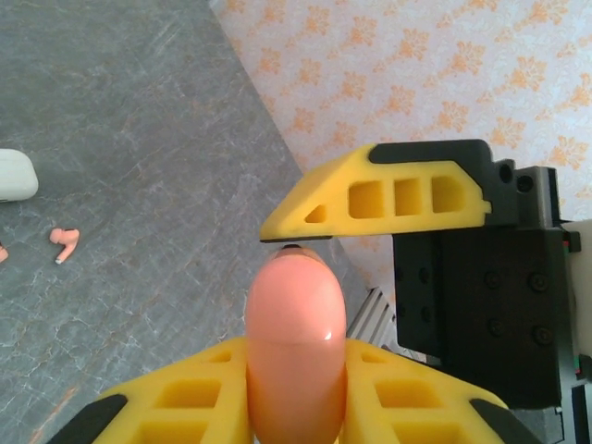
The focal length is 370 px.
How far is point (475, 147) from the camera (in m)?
0.11
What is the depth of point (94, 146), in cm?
38.6
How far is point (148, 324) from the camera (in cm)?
35.2
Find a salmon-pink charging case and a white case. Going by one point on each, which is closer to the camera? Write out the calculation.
Salmon-pink charging case: at (296, 341), depth ≈ 6.7 cm
White case: at (14, 173), depth ≈ 29.4 cm
Depths: 6.7 < 29.4
Closer: salmon-pink charging case
